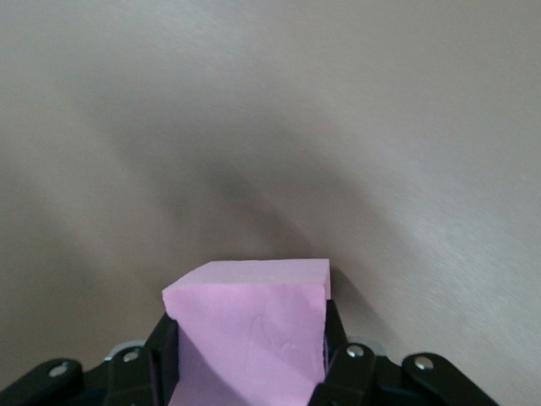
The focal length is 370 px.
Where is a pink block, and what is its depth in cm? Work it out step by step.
Pixel: (249, 315)
Edge pixels: (181, 333), (322, 333)
Size in pixels = 322 − 181 = 141 px
Actual size ≈ 5.1 cm
Distance = focal length × actual size ÷ size in pixels = 370 × 5.1 ÷ 141 = 13.4 cm
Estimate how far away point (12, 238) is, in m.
0.229
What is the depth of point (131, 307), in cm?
21.1
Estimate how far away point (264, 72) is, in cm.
20.5
